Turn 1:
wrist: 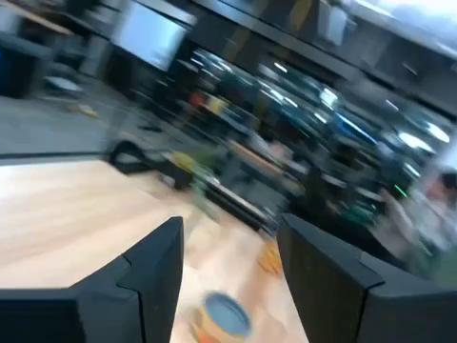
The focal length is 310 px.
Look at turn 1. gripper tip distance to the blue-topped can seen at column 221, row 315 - 288mm.
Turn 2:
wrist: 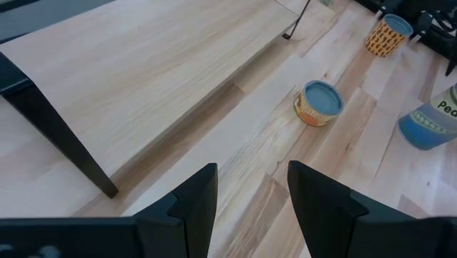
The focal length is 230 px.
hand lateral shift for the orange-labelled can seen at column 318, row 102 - Right by 120mm.
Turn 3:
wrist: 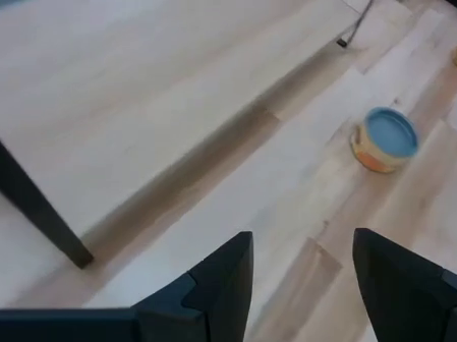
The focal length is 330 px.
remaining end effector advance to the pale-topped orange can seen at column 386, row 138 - 247mm.
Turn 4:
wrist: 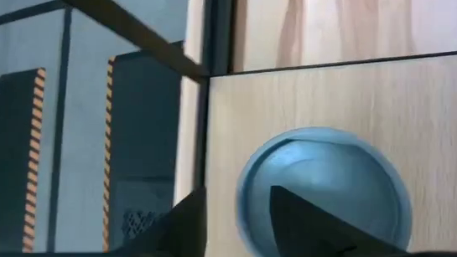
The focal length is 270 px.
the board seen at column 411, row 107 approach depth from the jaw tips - 23mm.
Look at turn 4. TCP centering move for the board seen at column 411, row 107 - Right by 78mm and up by 33mm.
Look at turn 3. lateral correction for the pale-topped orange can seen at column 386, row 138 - Right by 110mm.
